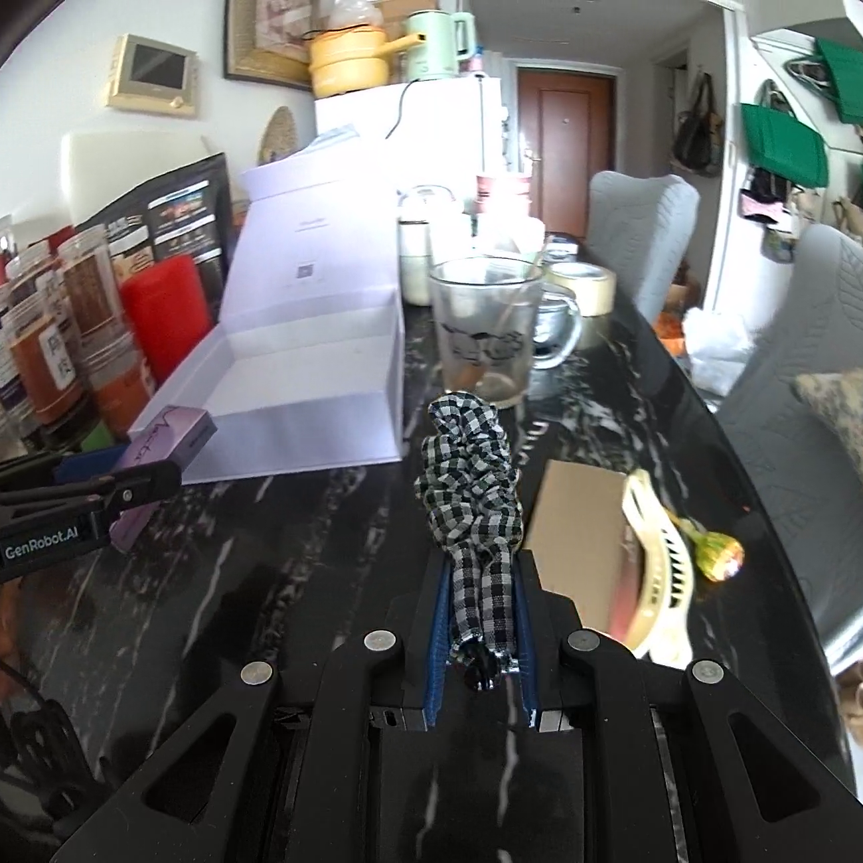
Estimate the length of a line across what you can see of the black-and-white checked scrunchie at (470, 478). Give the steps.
Real span ≈ 2.7 cm
Opposite edges: (436, 543), (523, 535)
Apparent span = √((523 - 436)² + (543 - 535)²) = 87 px
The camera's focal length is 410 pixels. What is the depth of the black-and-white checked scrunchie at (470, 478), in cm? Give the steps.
Depth = focal length × real span / apparent span = 410 × 2.7 / 87 = 12.7 cm
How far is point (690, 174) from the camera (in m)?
1.779
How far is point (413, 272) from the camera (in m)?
0.485
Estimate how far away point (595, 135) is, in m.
2.823
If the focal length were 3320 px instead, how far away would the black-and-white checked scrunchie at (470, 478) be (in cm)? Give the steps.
Depth = focal length × real span / apparent span = 3320 × 2.7 / 87 = 103.0 cm
